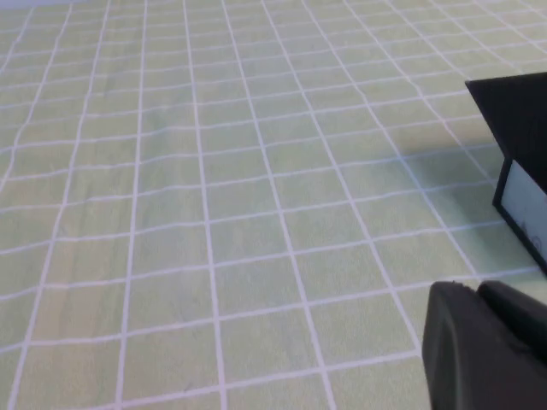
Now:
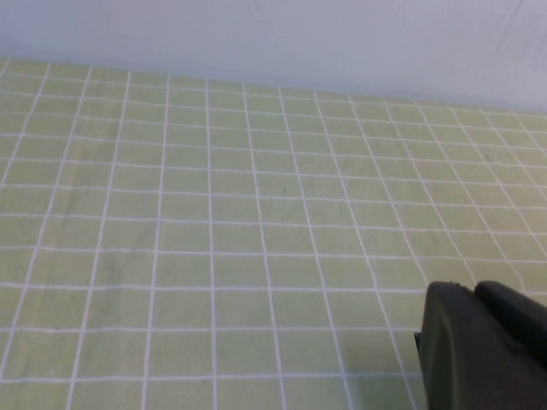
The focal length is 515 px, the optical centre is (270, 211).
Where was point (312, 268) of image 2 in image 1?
[352, 93]
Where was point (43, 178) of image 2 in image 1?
[79, 74]
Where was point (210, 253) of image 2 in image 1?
[248, 98]
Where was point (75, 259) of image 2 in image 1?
[120, 119]
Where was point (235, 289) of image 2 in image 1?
[278, 117]
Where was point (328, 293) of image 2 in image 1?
[373, 107]
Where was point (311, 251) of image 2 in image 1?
[349, 82]
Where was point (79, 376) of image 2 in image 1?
[139, 191]
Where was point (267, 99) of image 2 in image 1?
out of view
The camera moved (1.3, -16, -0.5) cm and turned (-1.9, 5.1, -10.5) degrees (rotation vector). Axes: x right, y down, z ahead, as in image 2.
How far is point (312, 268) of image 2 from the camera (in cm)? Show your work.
Match in image 1: (352, 93)
Lens distortion: small
Without the rotation = (352, 93) rotated by (1.9, -5.1, 10.5) degrees = (328, 89)
Shift in y = 89 - 268 = -179 px
Pixels from centre = 89 - 211 = -122 px
Depth = (focal length · move down - pixels from centre · move ahead) / shift = (515 · (-16) - (-122) · (-0.5)) / (-179) = (-8240 - 61) / (-179) = -8301 / (-179) = 46.4 cm
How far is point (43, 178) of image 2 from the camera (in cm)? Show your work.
Match in image 1: (79, 74)
Lens distortion: small
Without the rotation = (79, 74) rotated by (1.9, -5.1, 10.5) degrees = (54, 12)
Shift in y = 12 - 178 = -166 px
Pixels from centre = 12 - 211 = -199 px
Depth = (focal length · move down - pixels from centre · move ahead) / shift = (515 · (-16) - (-199) · (-0.5)) / (-166) = (-8240 - 99.5) / (-166) = -8339.5 / (-166) = 50.2 cm
